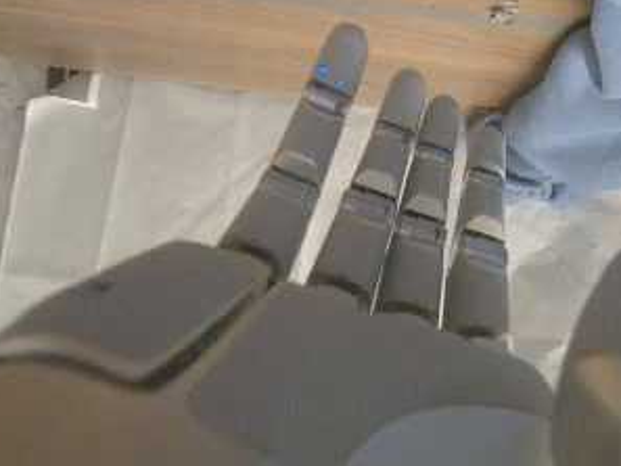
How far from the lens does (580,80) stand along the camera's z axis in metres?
0.301

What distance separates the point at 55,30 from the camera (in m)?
0.554

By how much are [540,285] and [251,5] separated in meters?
0.429

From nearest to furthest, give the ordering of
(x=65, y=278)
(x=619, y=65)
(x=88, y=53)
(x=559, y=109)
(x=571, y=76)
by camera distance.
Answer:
(x=619, y=65)
(x=571, y=76)
(x=559, y=109)
(x=88, y=53)
(x=65, y=278)

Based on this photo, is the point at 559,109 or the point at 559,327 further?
the point at 559,327

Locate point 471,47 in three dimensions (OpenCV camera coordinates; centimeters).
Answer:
(13.2, -14.3, 36.0)

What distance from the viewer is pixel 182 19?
1.466 ft

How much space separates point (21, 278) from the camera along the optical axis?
71.7 cm

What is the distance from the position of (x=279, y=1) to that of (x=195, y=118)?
1.090ft

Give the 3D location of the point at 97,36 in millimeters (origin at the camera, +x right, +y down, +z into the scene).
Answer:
(-207, -187, 547)

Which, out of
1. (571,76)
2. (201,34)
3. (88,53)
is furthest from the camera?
(88,53)

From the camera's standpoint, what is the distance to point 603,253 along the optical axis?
0.513 meters

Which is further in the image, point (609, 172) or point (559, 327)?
point (559, 327)

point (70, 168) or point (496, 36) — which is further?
point (70, 168)

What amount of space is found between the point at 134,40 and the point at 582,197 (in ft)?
1.757

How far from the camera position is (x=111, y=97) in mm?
699

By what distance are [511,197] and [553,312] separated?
0.467 feet

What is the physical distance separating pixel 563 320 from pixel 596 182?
182 mm

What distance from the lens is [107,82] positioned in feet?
2.294

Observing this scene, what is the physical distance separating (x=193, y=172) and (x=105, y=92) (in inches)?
5.94

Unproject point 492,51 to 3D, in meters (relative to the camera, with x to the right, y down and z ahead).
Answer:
(0.150, -0.141, 0.359)

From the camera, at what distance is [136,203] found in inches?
27.03

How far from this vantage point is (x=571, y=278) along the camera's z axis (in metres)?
0.522
